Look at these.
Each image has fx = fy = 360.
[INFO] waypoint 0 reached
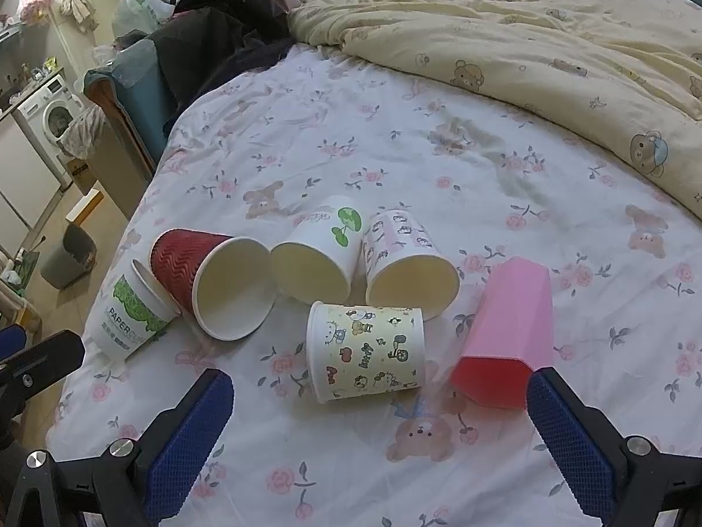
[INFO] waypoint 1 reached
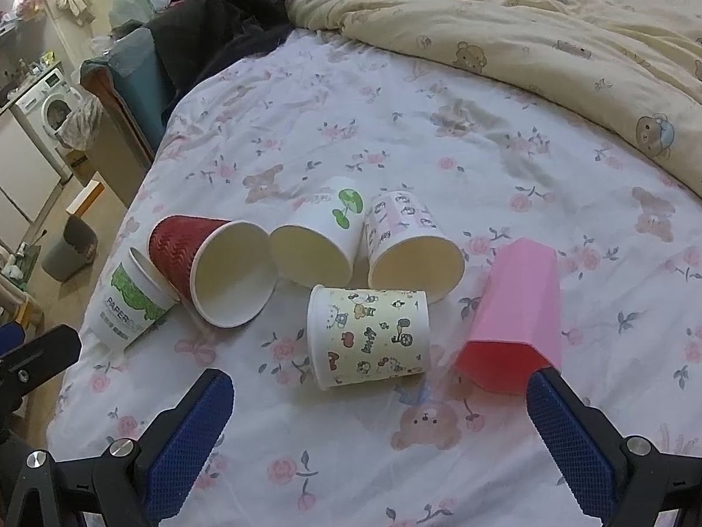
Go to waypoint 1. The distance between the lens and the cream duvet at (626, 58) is 35.7 centimeters.
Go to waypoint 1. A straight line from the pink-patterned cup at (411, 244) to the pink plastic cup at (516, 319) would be 8.1 centimeters long.
